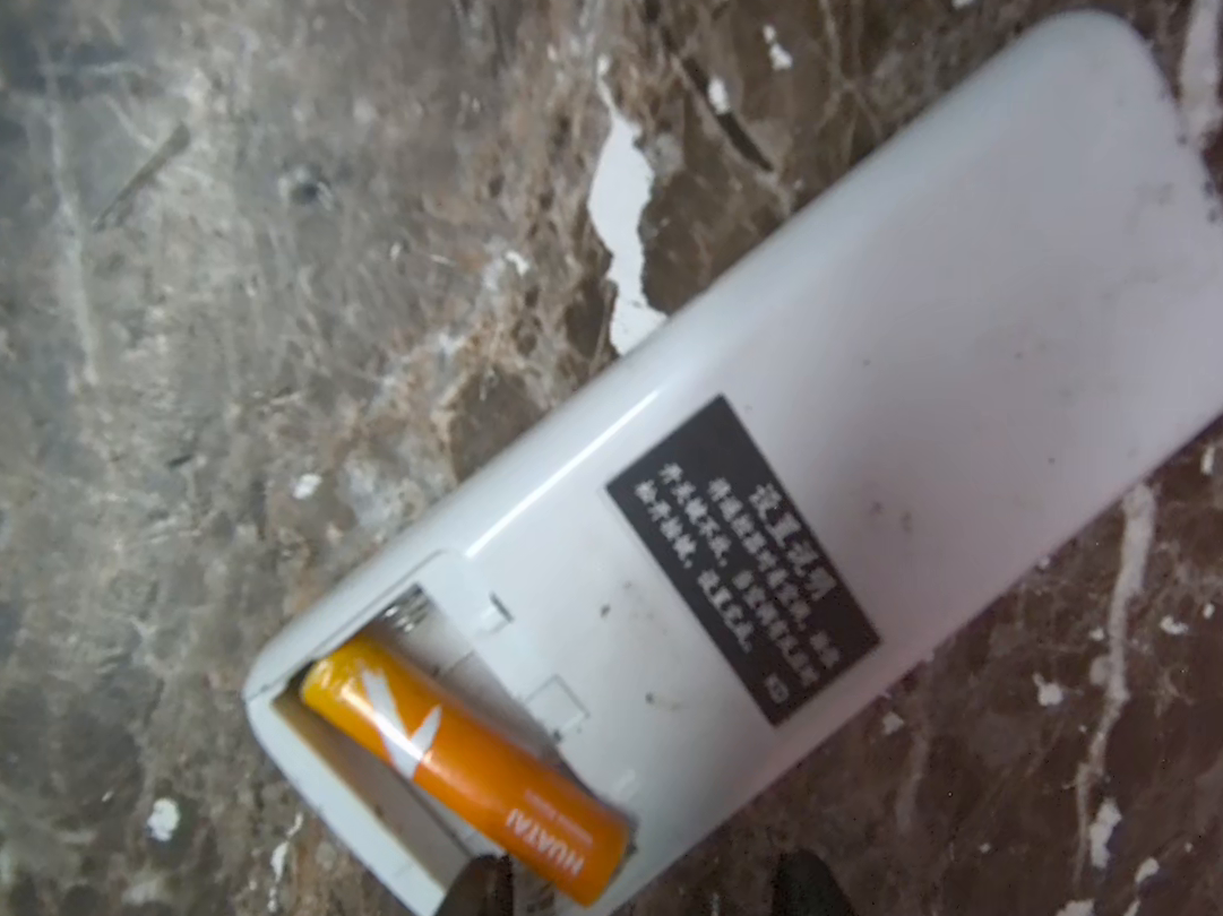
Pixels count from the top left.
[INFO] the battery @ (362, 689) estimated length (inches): 1.7
